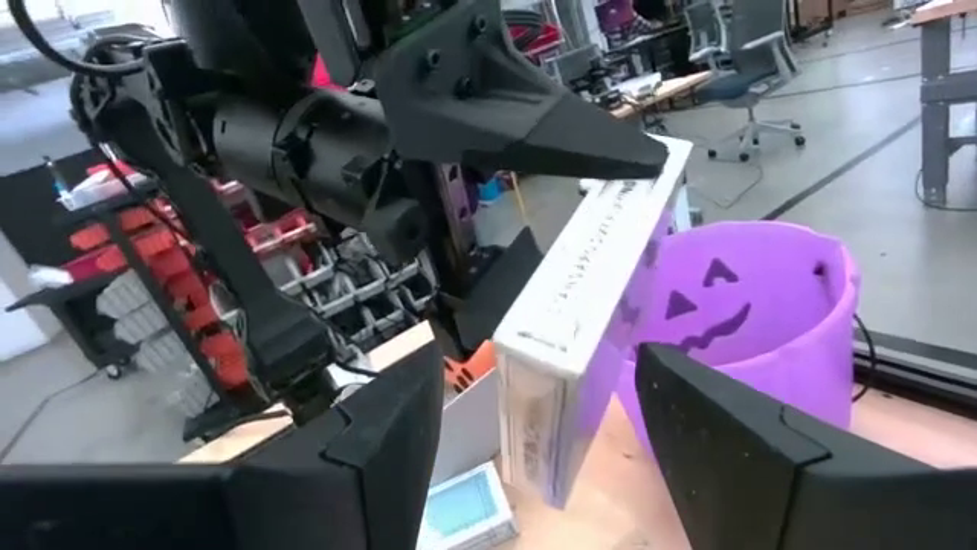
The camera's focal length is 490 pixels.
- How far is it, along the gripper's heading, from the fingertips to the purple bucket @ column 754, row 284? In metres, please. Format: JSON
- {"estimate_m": 0.278}
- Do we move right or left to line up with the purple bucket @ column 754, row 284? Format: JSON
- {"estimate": "right"}
